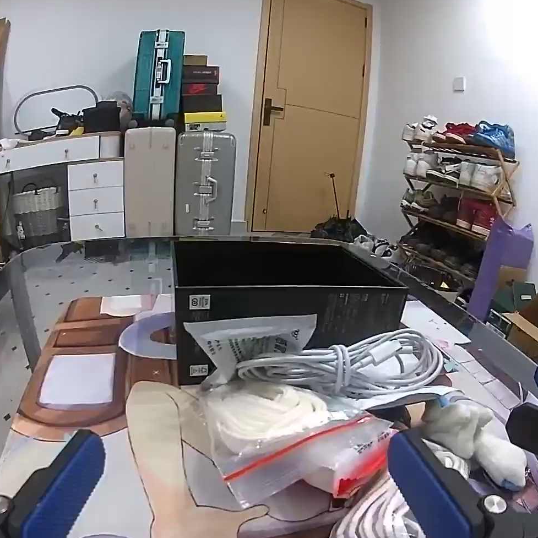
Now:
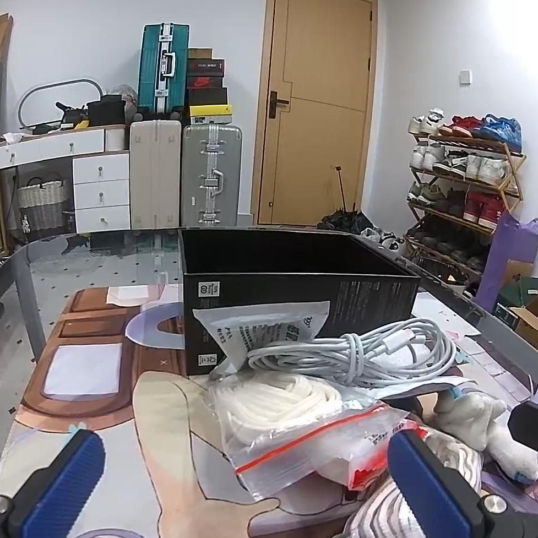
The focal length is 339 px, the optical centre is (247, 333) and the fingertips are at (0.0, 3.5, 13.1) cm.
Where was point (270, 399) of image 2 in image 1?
[258, 409]
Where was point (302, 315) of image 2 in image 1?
[290, 328]
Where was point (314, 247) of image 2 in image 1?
[304, 259]
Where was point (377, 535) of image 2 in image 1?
out of view
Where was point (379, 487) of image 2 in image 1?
[365, 494]
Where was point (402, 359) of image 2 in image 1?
[390, 369]
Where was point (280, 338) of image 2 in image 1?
[268, 350]
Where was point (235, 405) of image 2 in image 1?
[224, 415]
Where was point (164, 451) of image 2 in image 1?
[156, 459]
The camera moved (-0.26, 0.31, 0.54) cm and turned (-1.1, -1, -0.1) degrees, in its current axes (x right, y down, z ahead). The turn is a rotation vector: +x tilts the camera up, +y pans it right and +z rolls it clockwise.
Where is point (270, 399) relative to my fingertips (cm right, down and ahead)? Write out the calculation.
Same point in image 1: (258, 409)
Lens distortion: small
Without the rotation = (258, 409) rotated by (1.1, 1, 0.1) degrees = (264, 402)
Disparity in x = 264 - 270 = -6 px, too small to triangulate
Depth ≈ 16.0 cm
Right of the camera = (x - centre x) × depth / focal length = (270 - 247) × 16.0 / 339 = 1.1 cm
Down from the camera = (y - centre y) × depth / focal length = (399 - 333) × 16.0 / 339 = 3.1 cm
From the fingertips = (right, down, depth) - fingertips = (1.1, 3.1, 16.0) - (0.0, 3.5, 13.1) = (1.1, -0.4, 2.9) cm
If I closed now, would that point be between the fingertips? no
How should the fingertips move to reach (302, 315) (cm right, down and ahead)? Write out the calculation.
Same point in image 1: (290, 328)
Lens distortion: small
Without the rotation = (290, 328) rotated by (1.1, 1, 0.1) degrees = (296, 322)
Disparity in y = 322 - 315 = 7 px, too small to triangulate
Depth ≈ 17.3 cm
Right of the camera = (x - centre x) × depth / focal length = (302 - 247) × 17.3 / 339 = 2.8 cm
Down from the camera = (y - centre y) × depth / focal length = (315 - 333) × 17.3 / 339 = -0.9 cm
From the fingertips = (right, down, depth) - fingertips = (2.8, -0.9, 17.3) - (0.0, 3.5, 13.1) = (2.8, -4.4, 4.2) cm
If I closed now, would that point be between the fingertips? no
